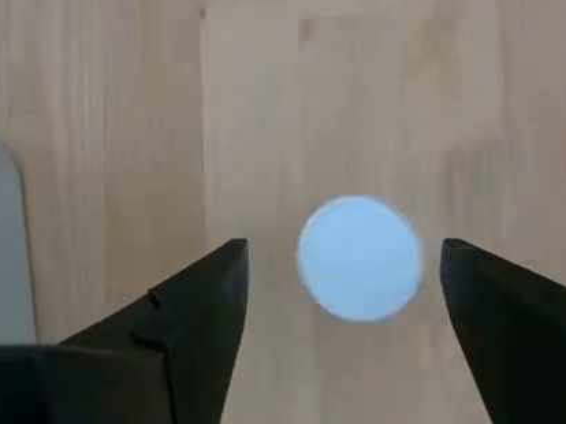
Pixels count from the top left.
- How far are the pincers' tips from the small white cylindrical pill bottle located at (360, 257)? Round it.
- 2 cm.
